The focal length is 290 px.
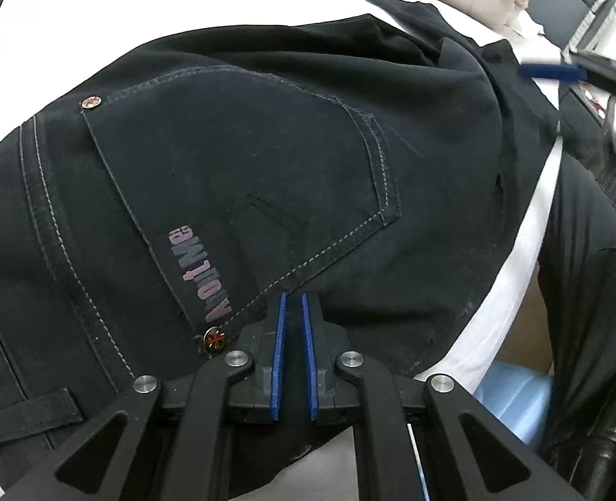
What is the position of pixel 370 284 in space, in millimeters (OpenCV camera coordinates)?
(30, 16, 138)

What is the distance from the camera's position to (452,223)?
161 mm

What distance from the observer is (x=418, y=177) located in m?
0.158

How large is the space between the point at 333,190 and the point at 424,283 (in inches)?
2.67

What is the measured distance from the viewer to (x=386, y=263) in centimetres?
14.3

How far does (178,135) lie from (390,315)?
5.16 inches

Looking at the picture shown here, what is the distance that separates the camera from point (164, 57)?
0.412ft

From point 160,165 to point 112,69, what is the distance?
0.270 ft

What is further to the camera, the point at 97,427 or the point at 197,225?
the point at 197,225

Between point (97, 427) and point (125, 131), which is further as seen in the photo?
point (125, 131)

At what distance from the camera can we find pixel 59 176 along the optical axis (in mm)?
91

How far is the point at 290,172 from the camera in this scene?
13.3cm

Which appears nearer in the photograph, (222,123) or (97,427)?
(97,427)

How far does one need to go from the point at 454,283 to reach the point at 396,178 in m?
0.068

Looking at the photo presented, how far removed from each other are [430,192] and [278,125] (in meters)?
0.093

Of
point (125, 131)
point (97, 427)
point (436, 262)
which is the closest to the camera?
point (97, 427)

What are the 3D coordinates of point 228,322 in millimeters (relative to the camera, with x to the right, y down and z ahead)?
(-31, 29, 112)

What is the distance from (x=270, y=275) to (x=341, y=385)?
6.2 centimetres

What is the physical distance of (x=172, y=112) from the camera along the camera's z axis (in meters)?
0.116

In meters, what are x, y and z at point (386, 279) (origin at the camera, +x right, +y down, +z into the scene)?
(0.038, 0.014, 0.141)

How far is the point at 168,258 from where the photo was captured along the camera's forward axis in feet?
0.347

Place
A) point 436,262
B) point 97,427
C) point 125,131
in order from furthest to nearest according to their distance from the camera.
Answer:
point 436,262, point 125,131, point 97,427

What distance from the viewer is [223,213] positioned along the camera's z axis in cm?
12.1
